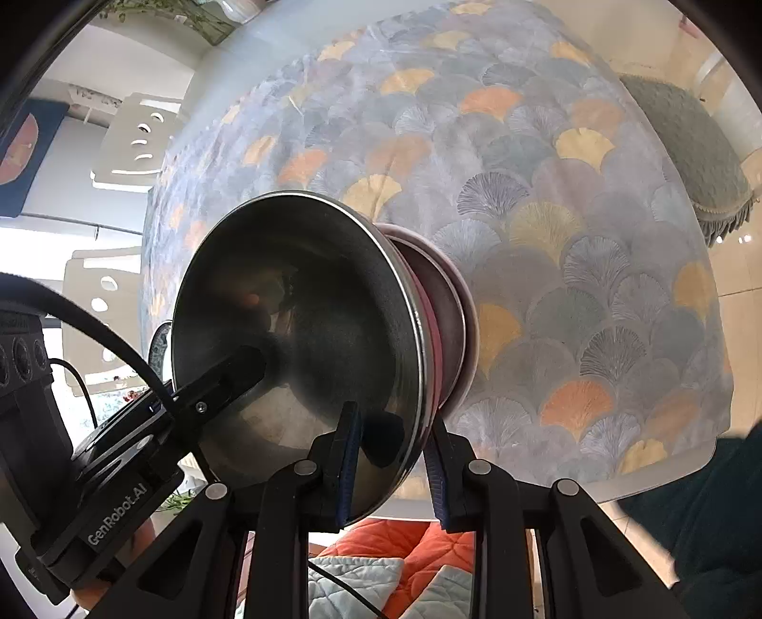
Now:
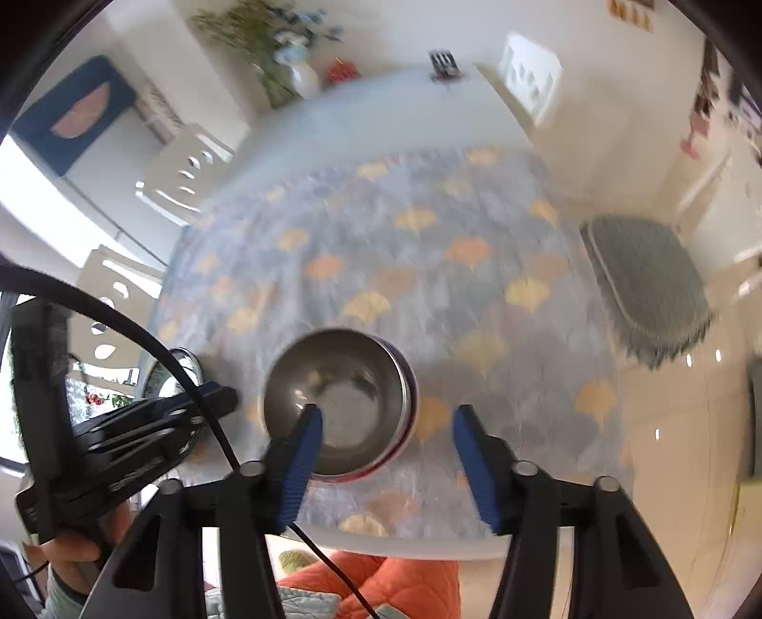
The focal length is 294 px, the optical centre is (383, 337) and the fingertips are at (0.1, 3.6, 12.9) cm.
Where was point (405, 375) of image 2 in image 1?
[448, 279]
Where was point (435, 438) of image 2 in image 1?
[503, 362]
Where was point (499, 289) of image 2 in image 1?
[546, 141]
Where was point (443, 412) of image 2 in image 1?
[509, 322]
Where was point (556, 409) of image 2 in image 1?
[653, 303]
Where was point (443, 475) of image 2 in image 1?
[519, 411]
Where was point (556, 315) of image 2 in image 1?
[629, 173]
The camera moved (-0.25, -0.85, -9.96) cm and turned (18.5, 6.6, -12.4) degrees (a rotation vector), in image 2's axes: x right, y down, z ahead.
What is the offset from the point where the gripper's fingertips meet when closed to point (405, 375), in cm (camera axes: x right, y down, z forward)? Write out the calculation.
In image 1: (448, 279)
Lens distortion: small
With the camera's turn undone = (448, 279) rotated by (-18.5, -6.6, 12.4) degrees = (413, 386)
Parallax in y = 386 - 375 = 11 px
Pixels from centre = 386 - 337 = 49 px
Depth = (focal length · move down - pixels from centre · move ahead) / parallax = (294 · (-0.85) - 49 · (-9.96)) / 11 = (-249.9 - (-488.04)) / 11 = 238.14 / 11 = 21.6 cm
Right of the camera = (x - centre x) · depth / focal length = (405 - 383) · 21.6 / 294 = 1.6 cm
Down from the camera = (y - centre y) · depth / focal length = (375 - 337) · 21.6 / 294 = 2.8 cm
From the fingertips = (right, down, depth) - fingertips = (1.6, 2.8, 21.6) - (0.1, 3.6, 12.9) = (1.5, -0.8, 8.7) cm
Would closing now pinch that exact spot? no
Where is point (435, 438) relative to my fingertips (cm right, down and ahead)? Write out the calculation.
In image 1: (503, 362)
Lens distortion: too large to triangulate
Depth ≈ 28.2 cm
Right of the camera ≈ 5.3 cm
Down from the camera ≈ 10.3 cm
From the fingertips = (right, down, depth) - fingertips = (5.3, 10.3, 28.2) - (0.1, 3.6, 12.9) = (5.2, 6.7, 15.3) cm
Would closing now pinch that exact spot? no
